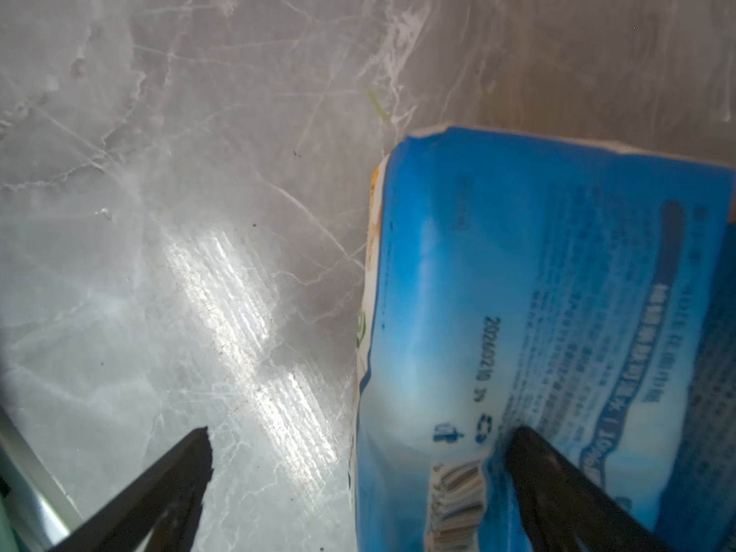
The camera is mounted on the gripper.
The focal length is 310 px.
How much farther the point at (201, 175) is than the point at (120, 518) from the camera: 6.4 centimeters.
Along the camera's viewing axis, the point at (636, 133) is 13.9 centimeters out.
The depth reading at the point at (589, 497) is 6.8 centimeters.
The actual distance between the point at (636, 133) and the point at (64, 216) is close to 24.9 centimeters.
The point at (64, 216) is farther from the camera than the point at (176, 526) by 4.4 centimeters.
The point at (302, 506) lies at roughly 15.1 centimeters from the camera.
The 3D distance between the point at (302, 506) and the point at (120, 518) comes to 10.7 centimeters.
